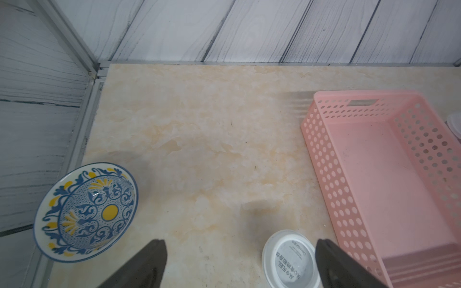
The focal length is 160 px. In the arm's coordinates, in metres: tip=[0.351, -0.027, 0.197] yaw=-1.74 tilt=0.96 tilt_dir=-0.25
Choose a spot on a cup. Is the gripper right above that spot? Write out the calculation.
Cup: pixel (290, 259)
Where the gripper would land: (223, 242)
Offset right in the picture ≈ 0.082 m
Offset up in the picture ≈ -0.017 m
Picture right, in the arm's axes = (cos(yaw), sin(yaw)) = (cos(-1.74), sin(-1.74)) = (-0.168, -0.986)
Picture up, in the arm's axes = (-sin(yaw), cos(yaw)) = (0.986, -0.168)
Move = offset right × picture right + offset up × picture up = 0.082 × (-0.168, -0.986) + (-0.017) × (0.986, -0.168) = (-0.031, -0.078) m
New position = tip + move = (0.351, -0.027) + (-0.031, -0.078) = (0.320, -0.105) m
Length of the move = √((-0.031)² + (-0.078)²) = 0.084 m
Lined up (within 0.02 m)? 0.084 ≥ 0.02, so no
